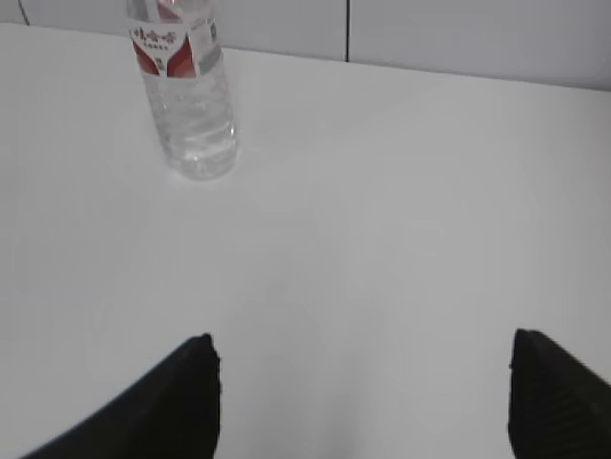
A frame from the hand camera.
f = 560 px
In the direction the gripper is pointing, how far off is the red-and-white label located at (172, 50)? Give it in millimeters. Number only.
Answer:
368
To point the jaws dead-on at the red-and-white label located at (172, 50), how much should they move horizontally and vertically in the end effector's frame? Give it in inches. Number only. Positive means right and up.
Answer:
(-5.5, 1.4)
